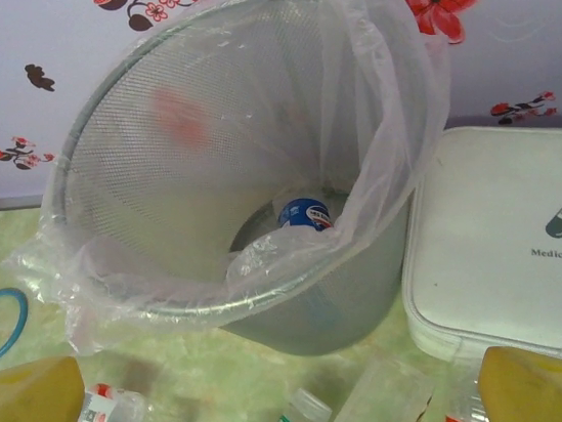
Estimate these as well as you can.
sensor-to-point (176, 219) distance: 403 mm.
depth reading for point (254, 139): 432 mm.
Distance (point (250, 69), point (176, 219)): 163 mm.
depth to point (173, 223): 399 mm.
point (451, 142) depth from viewpoint: 421 mm.
point (267, 120) depth from viewpoint: 421 mm.
point (250, 69) distance to camera: 367 mm.
